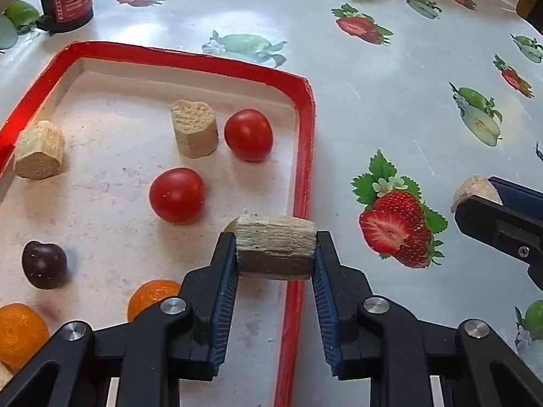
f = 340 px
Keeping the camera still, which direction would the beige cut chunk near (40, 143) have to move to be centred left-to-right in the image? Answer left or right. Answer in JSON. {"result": "right"}
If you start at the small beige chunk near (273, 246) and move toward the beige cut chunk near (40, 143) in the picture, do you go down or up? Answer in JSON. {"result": "up"}
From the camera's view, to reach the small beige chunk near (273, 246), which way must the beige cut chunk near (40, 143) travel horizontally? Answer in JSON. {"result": "right"}
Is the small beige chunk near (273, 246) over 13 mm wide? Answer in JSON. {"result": true}
